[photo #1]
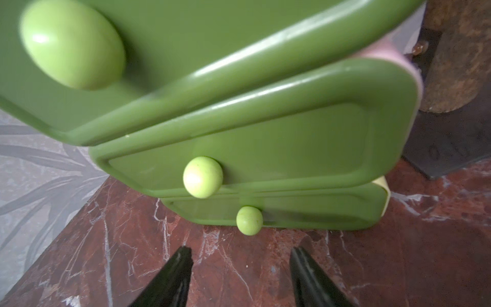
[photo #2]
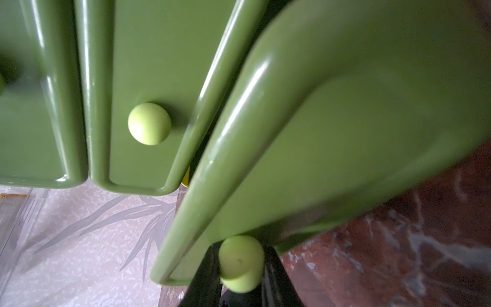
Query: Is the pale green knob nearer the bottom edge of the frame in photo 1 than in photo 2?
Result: yes
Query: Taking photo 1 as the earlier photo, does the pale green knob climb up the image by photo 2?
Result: yes
